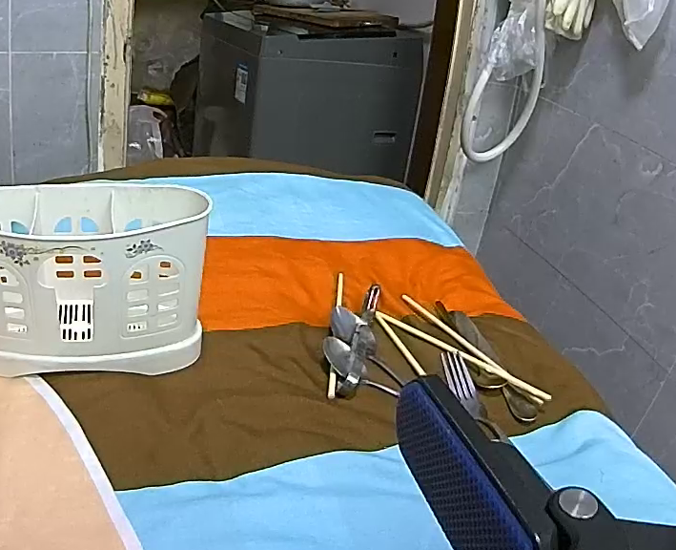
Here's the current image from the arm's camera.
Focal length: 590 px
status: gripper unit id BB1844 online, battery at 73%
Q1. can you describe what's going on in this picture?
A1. a surface covered in a striped cloth has a pale plastic holder on the left and a loose pile of cutlery and chopsticks to the right of it. part of a dark gripper reaches in from the bottom right. behind it all there's a doorway with a grey boxy appliance, and grey tiled walls on the sides.

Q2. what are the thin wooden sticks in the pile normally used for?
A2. they're chopsticks, normally used for picking up food when eating.

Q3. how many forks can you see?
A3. there's just one fork in view.

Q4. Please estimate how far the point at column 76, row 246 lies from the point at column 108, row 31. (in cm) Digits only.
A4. 67.8

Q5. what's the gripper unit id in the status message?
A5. the gripper unit id is BB1844.

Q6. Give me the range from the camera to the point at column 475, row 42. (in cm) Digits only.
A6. 112.4

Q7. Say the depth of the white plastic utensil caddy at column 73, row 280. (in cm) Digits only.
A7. 34.7

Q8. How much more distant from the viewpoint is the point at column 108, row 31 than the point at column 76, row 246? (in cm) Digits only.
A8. 51.9

